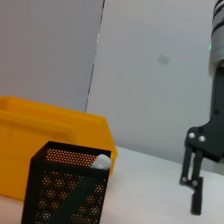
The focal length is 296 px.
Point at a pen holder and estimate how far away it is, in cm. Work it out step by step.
Location: (63, 192)
Edges: (26, 185), (104, 197)
Span in pixels = √((104 - 26)² + (197 - 185)²) = 79 px
Actual span ≈ 6.9 cm
Distance from the camera = focal length · actual span / span in pixels = 296 · 6.9 / 79 = 25.9 cm
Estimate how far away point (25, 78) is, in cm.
74.8
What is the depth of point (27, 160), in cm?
40.3
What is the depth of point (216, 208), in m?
0.525
